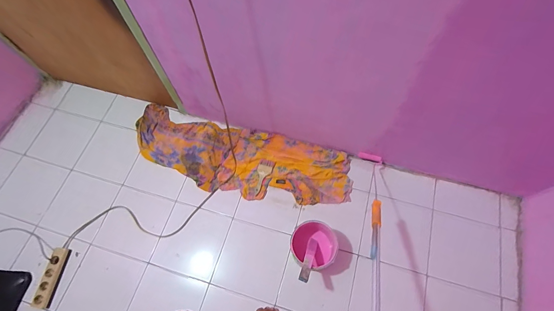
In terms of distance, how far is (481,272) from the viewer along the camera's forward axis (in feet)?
4.146

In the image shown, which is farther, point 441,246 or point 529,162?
point 441,246

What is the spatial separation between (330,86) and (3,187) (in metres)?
1.656

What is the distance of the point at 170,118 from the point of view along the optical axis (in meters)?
1.589

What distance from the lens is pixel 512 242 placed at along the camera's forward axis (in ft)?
4.159

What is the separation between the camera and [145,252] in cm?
131.7

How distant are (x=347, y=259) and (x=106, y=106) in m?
1.544

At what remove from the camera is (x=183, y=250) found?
1319 mm

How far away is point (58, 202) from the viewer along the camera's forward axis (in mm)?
1424

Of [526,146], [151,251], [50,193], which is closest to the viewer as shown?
[526,146]

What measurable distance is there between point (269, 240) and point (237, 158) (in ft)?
1.414

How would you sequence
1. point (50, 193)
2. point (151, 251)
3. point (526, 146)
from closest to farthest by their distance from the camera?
point (526, 146) < point (151, 251) < point (50, 193)

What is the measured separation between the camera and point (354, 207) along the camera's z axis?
4.468 feet

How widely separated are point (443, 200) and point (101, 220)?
1.605 metres

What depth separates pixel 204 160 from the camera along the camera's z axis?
1478 millimetres

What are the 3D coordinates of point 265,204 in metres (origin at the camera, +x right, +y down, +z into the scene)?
(-0.054, 0.231, 1.397)

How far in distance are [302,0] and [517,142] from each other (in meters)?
1.002

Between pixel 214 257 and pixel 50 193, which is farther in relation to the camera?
pixel 50 193

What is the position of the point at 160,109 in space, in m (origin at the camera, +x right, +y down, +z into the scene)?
(-0.637, -0.253, 1.611)

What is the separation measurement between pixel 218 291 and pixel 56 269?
28.10 inches

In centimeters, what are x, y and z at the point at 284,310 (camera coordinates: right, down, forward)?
(3.0, 63.6, 120.9)

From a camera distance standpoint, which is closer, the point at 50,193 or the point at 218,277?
the point at 218,277

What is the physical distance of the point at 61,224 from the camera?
136.0 centimetres
